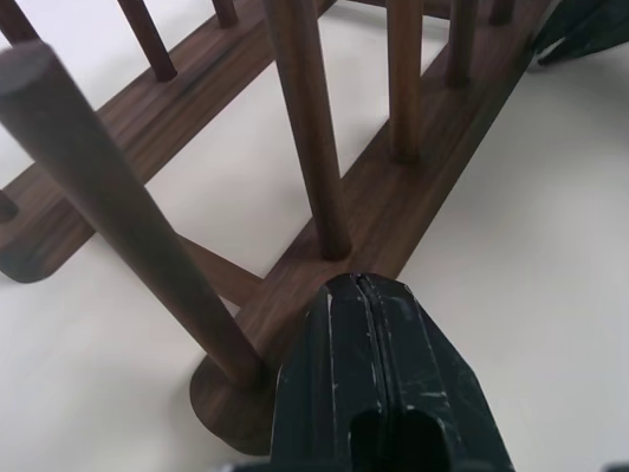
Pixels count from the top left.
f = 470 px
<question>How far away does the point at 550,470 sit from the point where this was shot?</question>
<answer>3.7 inches.</answer>
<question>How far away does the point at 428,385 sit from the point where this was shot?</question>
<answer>2.5 inches.</answer>
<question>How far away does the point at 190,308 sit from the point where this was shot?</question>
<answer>2.8 inches.</answer>
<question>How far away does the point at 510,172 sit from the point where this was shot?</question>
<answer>5.8 inches.</answer>
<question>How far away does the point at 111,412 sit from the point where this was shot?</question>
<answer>4.6 inches.</answer>
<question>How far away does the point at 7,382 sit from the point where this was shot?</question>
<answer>5.0 inches.</answer>
